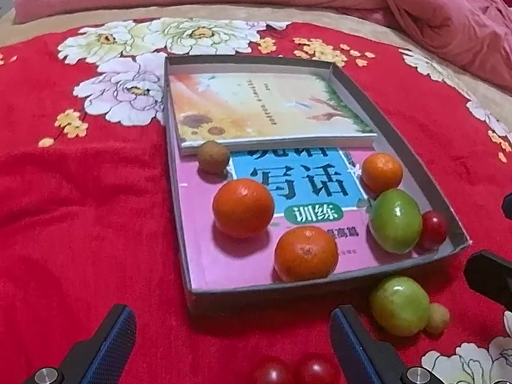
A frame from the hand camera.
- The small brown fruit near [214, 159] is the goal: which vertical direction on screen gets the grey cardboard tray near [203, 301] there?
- Up.
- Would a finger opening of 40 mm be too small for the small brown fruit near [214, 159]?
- No.
